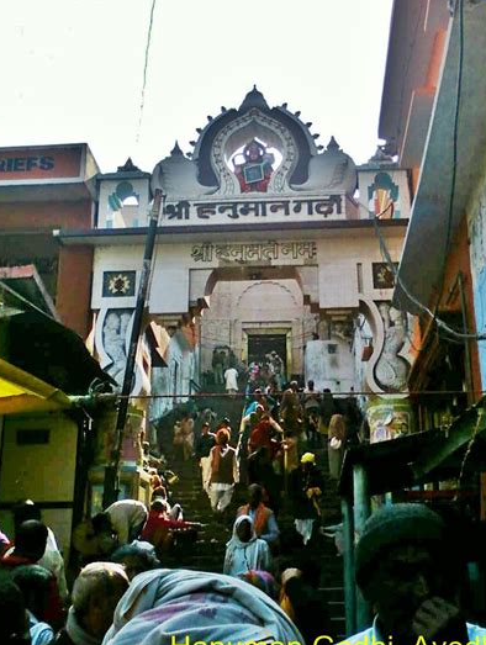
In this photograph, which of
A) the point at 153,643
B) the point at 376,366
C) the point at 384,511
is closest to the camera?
the point at 153,643

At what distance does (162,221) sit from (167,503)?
323 centimetres

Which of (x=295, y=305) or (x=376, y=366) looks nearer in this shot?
(x=376, y=366)

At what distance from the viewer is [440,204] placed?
5.94m

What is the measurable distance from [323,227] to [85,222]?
9.01 ft

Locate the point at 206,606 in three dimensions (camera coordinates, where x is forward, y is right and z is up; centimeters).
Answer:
(143, -8, -59)

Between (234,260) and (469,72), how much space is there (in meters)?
3.39

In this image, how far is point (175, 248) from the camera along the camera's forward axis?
7362mm

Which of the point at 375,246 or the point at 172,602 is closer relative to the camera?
the point at 172,602

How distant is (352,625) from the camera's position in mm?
4090

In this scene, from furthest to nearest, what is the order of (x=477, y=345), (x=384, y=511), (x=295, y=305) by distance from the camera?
(x=295, y=305) > (x=477, y=345) > (x=384, y=511)

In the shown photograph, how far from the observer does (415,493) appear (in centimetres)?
539

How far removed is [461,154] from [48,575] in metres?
4.18

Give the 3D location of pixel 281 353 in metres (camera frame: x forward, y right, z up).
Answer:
(8.68, 0.49, -0.39)

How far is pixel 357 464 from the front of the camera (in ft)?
14.2

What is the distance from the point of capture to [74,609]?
7.73 ft

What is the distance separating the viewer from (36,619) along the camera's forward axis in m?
2.70

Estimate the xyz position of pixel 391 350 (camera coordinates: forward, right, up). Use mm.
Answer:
(6602, 1437, -274)

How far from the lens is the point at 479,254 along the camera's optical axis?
17.9ft

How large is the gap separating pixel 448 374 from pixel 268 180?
2.95m

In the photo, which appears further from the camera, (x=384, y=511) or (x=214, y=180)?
(x=214, y=180)

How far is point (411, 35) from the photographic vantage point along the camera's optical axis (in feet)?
24.1

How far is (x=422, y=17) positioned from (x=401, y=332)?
320 centimetres
